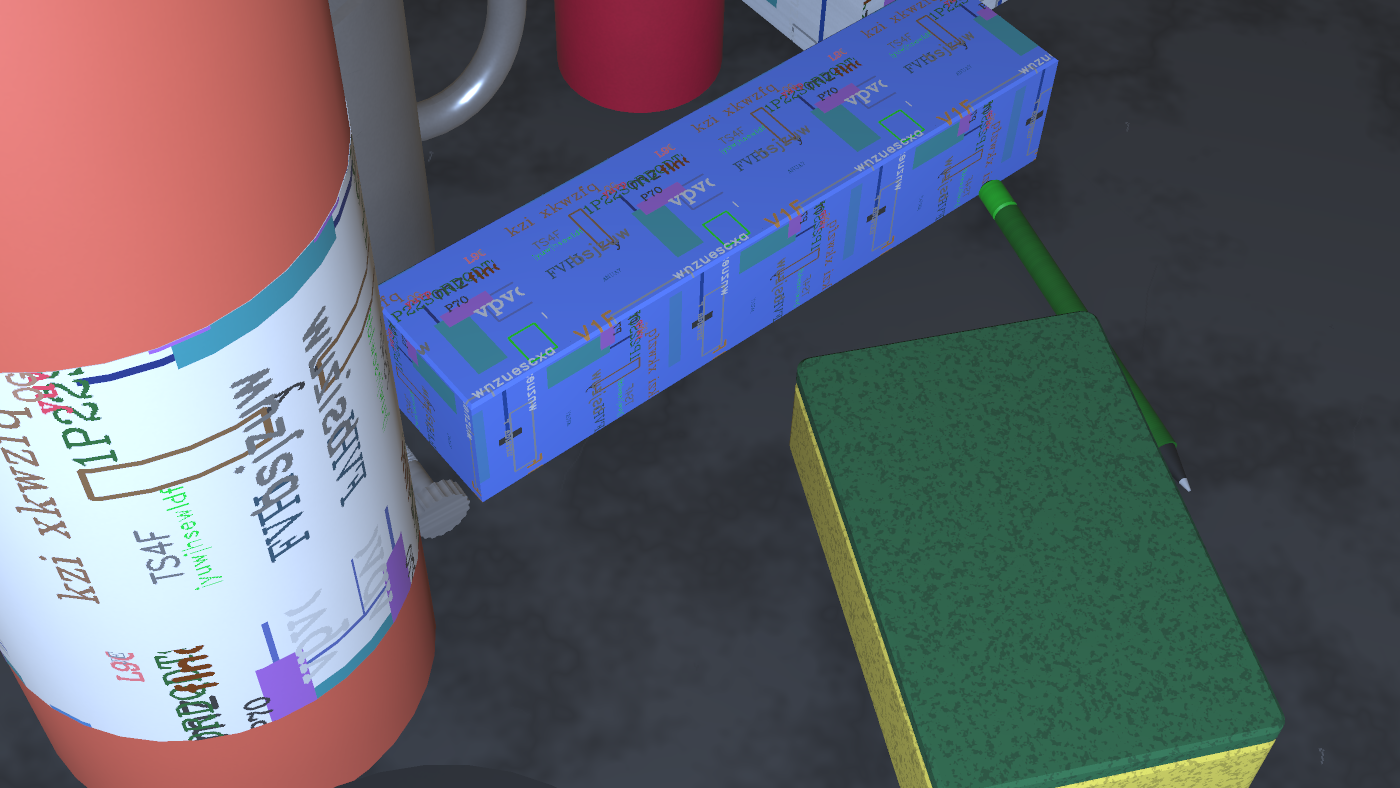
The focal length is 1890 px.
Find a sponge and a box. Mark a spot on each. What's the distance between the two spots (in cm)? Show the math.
Sponge: pixel (1024, 567), depth ≈ 40.2 cm
Box: pixel (706, 233), depth ≈ 45.0 cm
Offset across the image ≈ 10.1 cm
Depth offset = 45.0 − 40.2 = 4.8 cm
Distance = √(offset across the image² + depth offset²) = √(10.1² + 4.8²) = 11.2 cm
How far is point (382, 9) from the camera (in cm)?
41.1
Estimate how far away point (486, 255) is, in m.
0.445
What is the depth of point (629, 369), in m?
0.451
